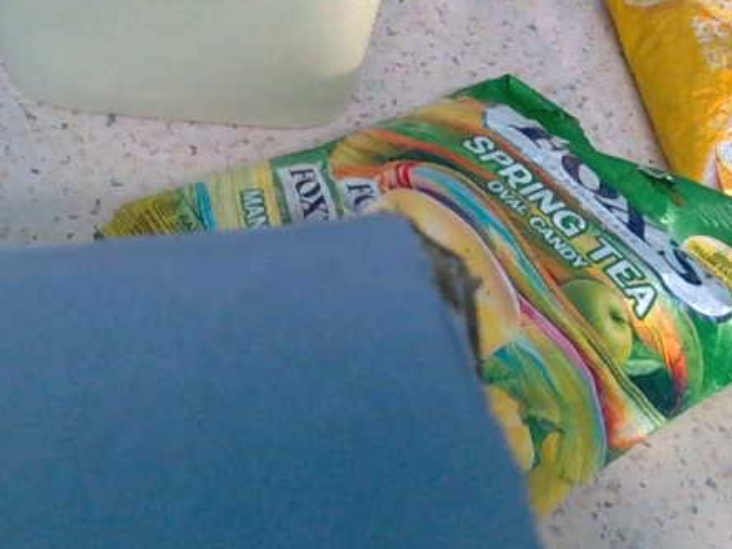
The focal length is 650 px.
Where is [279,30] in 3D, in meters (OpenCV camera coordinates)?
(-0.025, -0.070, 0.187)

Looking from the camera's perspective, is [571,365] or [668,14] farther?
[668,14]

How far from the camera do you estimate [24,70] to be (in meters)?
0.198

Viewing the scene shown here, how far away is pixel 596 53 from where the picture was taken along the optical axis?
278 millimetres

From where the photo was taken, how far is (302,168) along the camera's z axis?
180mm

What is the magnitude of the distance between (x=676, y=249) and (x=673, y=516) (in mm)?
76

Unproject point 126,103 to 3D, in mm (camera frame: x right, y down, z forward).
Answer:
(-76, -54, 206)

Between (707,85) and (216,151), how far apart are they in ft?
0.596

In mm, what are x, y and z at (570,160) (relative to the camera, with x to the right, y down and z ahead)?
(65, -36, 209)

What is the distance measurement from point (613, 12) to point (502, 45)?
5.8 centimetres

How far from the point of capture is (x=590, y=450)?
0.151 meters

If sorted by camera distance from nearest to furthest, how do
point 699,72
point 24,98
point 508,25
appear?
point 24,98, point 699,72, point 508,25

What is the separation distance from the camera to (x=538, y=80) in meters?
0.262

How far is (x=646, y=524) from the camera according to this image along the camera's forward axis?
0.176 meters

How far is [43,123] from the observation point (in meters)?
0.204

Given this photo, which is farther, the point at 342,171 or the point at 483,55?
the point at 483,55

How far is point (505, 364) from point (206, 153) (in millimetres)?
120

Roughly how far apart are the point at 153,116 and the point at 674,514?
19.7 cm

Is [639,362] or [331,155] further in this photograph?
[331,155]

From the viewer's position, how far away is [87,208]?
191 millimetres

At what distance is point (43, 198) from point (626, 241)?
170 mm

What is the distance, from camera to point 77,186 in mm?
194

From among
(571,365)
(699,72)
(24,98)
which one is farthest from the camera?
(699,72)
